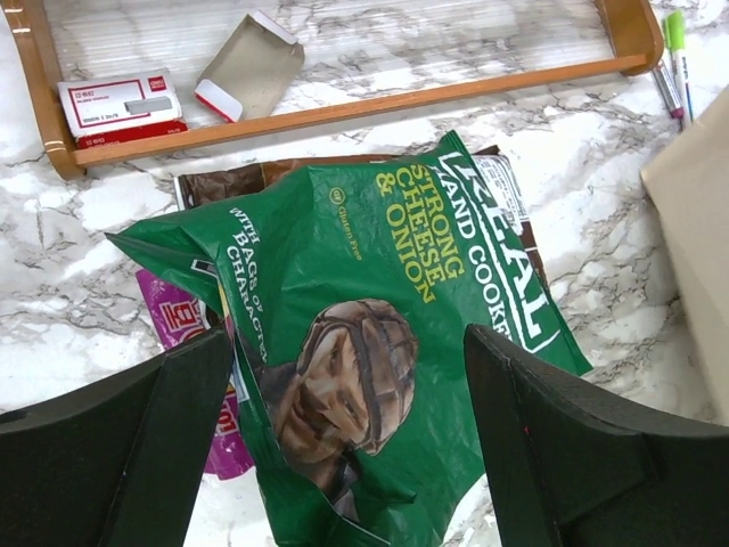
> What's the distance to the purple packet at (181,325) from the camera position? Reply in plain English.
The purple packet at (181,325) lies at roughly 25.0 cm from the camera.
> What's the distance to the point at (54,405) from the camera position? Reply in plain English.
The point at (54,405) lies at roughly 8.2 cm from the camera.
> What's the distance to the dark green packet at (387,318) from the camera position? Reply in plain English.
The dark green packet at (387,318) lies at roughly 22.8 cm from the camera.
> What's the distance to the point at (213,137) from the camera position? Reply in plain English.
The point at (213,137) lies at roughly 29.7 cm from the camera.
